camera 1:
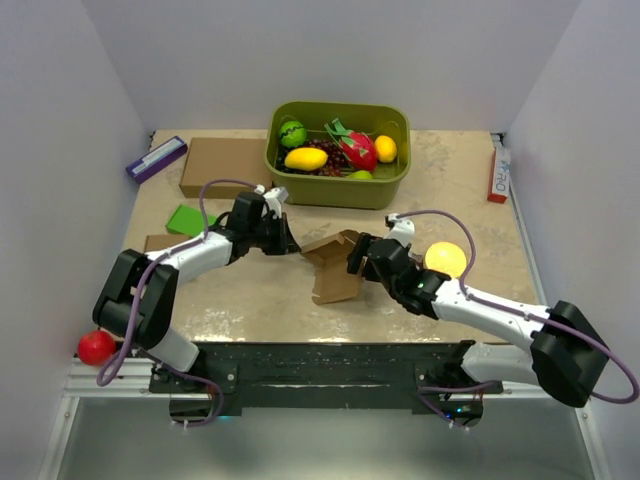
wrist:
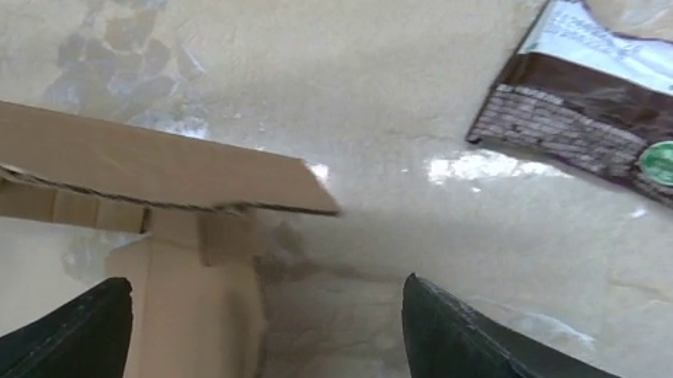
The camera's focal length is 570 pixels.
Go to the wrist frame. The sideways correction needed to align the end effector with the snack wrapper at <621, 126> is 11.2 cm to the right.
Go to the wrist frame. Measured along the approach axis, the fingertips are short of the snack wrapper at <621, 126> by 5.5 cm.
